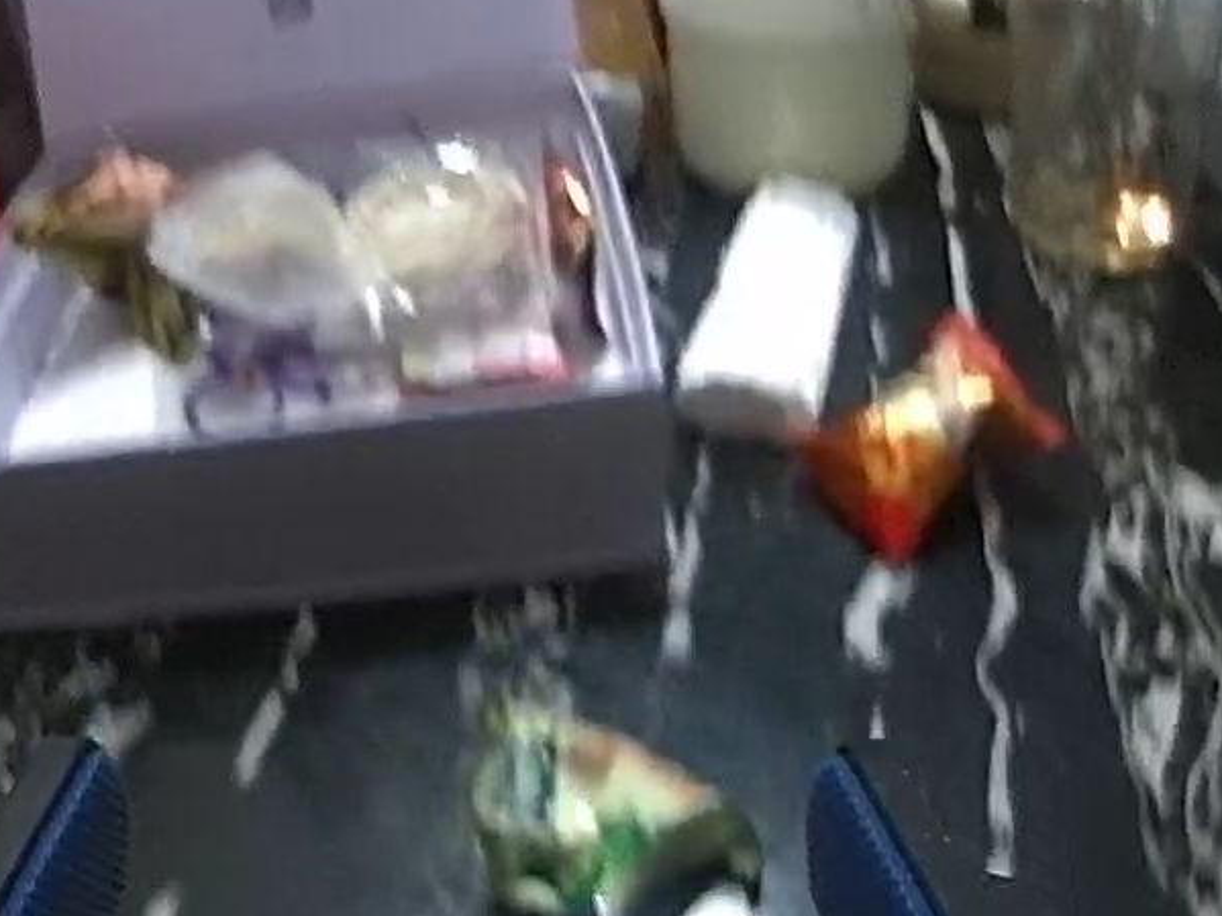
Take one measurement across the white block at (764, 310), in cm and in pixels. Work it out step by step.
Physical size ≈ 4.5 cm
Edge pixels: (705, 296), (840, 329)
Apparent size = sqrt((840 - 705)^2 + (329 - 296)^2) = 139 px
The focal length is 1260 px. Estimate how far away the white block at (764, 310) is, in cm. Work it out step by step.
Distance = focal length * physical size / apparent size = 1260 * 4.5 / 139 = 40.8 cm
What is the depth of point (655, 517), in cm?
33.0
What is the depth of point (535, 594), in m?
0.336
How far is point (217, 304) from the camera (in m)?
0.416
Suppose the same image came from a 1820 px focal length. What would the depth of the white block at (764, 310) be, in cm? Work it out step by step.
Distance = focal length * physical size / apparent size = 1820 * 4.5 / 139 = 58.9 cm
